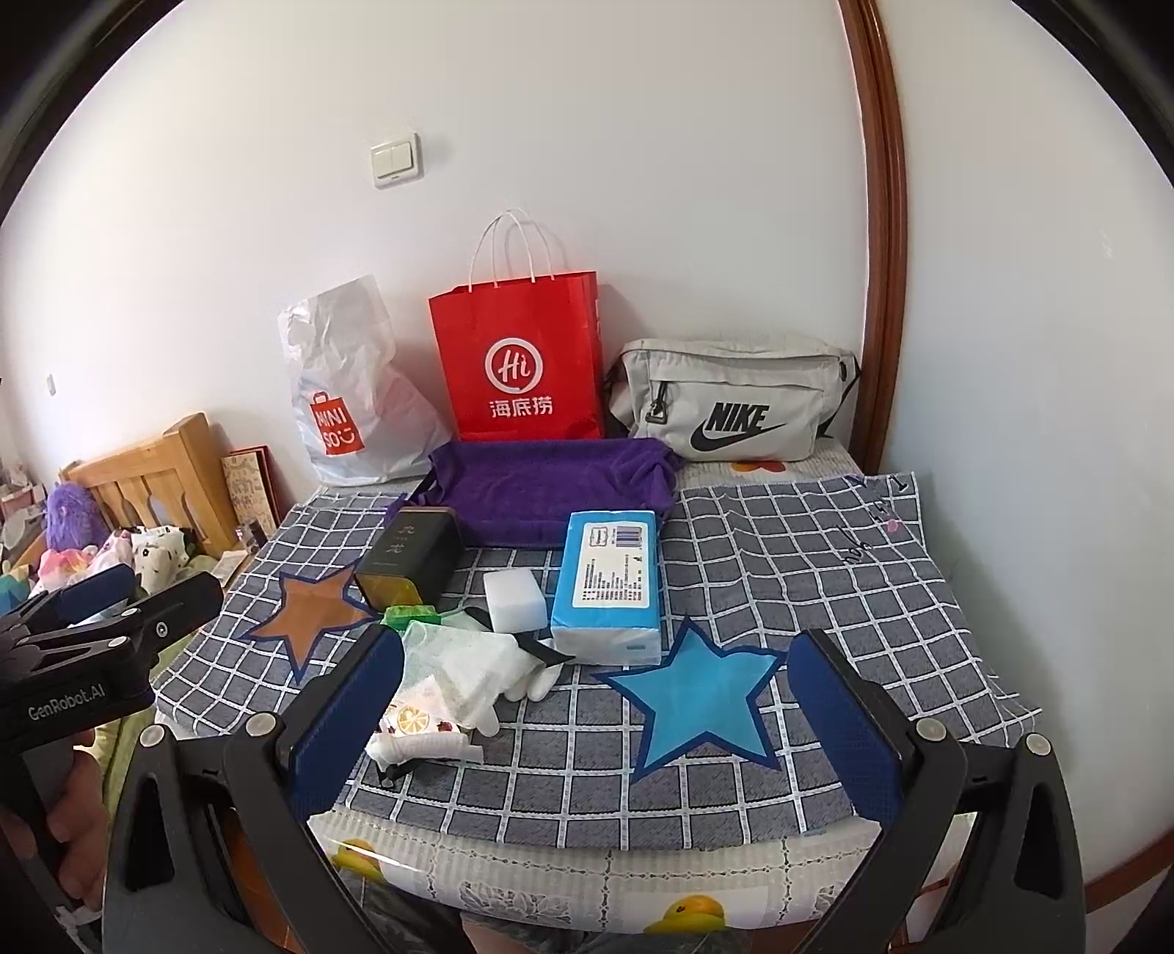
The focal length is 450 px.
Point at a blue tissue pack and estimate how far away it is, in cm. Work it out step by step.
Location: (605, 617)
Opposite edges: (556, 588), (659, 588)
Span in the image = 659 - 556 = 103 px
Physical span ≈ 9.0 cm
Distance = focal length * physical span / span in the image = 450 * 9.0 / 103 = 39.3 cm
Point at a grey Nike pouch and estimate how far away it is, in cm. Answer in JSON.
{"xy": [711, 398], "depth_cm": 61.7}
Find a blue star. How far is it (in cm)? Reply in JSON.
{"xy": [698, 697], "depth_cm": 34.0}
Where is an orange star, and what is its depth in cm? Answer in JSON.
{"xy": [315, 607], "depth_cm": 45.0}
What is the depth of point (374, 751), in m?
0.268
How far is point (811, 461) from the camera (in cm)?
65.4
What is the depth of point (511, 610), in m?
0.388
